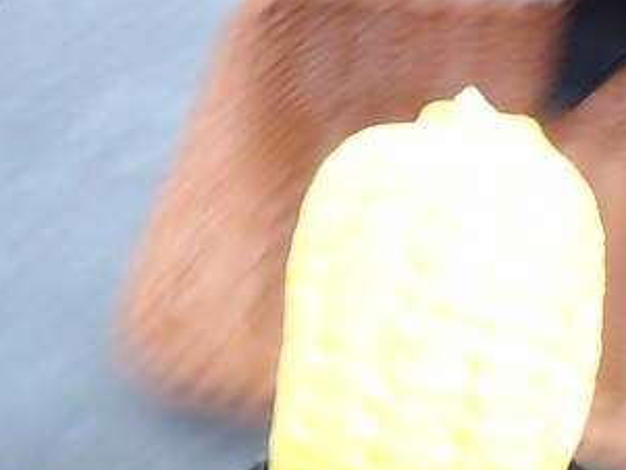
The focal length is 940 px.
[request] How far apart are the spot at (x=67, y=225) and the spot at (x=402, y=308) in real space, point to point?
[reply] 53.0 centimetres
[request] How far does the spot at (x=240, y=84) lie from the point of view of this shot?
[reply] 48.7 centimetres
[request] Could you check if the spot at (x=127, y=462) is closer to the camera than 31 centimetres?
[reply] No
